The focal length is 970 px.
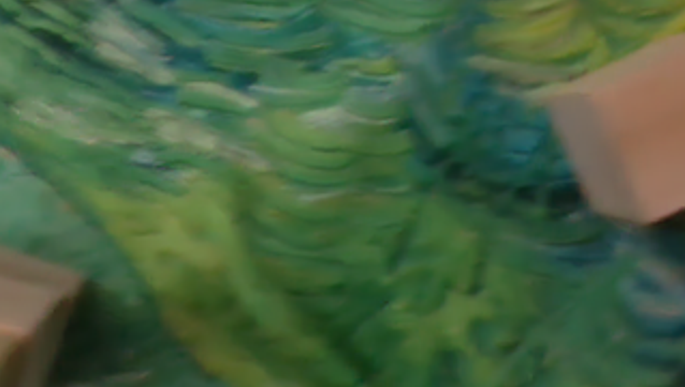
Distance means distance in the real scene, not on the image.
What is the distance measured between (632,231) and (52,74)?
0.274 meters

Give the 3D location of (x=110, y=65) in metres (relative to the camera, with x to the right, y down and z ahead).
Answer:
(-0.105, -0.058, 0.432)

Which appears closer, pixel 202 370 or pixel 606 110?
pixel 606 110

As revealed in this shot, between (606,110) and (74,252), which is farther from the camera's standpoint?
(74,252)

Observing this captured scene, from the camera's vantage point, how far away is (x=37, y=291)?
1.222ft

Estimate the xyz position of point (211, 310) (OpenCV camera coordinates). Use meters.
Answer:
(-0.060, 0.054, 0.444)

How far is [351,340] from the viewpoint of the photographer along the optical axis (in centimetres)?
45.3

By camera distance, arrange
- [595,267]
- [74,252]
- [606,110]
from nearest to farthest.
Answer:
1. [606,110]
2. [74,252]
3. [595,267]

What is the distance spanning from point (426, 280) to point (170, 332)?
120mm

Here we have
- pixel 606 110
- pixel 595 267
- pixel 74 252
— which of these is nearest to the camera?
pixel 606 110

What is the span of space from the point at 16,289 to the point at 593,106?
0.240 metres

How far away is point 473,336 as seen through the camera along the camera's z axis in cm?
46.0

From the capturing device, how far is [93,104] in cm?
43.2

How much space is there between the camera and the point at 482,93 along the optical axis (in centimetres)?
45.3

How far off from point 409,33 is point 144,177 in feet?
0.448

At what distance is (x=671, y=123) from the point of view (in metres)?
0.404

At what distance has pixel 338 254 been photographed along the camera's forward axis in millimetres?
450

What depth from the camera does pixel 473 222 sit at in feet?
1.500

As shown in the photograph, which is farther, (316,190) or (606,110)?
(316,190)

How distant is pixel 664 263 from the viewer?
1.537ft

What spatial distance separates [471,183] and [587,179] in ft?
0.163

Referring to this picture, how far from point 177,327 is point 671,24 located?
10.35 inches

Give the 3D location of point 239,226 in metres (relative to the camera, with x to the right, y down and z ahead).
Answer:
(-0.047, 0.015, 0.443)
